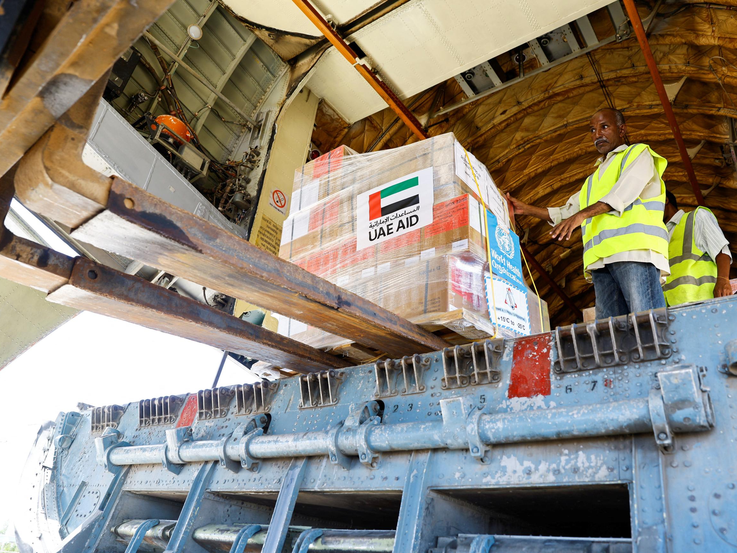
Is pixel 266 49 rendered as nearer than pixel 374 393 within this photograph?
No

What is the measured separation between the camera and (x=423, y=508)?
2.51m

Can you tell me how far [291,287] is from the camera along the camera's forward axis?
2.55 meters

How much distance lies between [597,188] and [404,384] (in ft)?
5.77

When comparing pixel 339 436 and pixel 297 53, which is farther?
pixel 297 53

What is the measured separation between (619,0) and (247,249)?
6318mm

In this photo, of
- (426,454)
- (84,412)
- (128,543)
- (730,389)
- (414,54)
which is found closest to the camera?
(730,389)

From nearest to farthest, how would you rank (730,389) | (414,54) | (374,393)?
(730,389), (374,393), (414,54)

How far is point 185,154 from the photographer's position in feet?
23.7

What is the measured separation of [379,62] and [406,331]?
5.37 meters

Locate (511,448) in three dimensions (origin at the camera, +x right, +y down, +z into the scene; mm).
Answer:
(605, 729, 2437)

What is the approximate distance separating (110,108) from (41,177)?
439cm

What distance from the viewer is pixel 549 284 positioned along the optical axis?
1166 cm

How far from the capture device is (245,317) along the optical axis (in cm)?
543

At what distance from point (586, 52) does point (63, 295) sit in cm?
702

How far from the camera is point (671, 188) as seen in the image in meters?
10.2

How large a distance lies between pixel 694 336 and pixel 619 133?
6.83 ft

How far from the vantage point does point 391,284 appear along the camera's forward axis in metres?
3.37

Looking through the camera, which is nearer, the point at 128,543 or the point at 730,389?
the point at 730,389

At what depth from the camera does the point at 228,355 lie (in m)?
5.70

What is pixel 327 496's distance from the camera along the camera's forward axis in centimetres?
315

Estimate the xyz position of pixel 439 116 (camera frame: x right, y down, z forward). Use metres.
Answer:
(1.08, -2.43, 8.75)

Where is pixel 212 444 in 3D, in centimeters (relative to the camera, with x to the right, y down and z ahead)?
(-97, 104, 361)
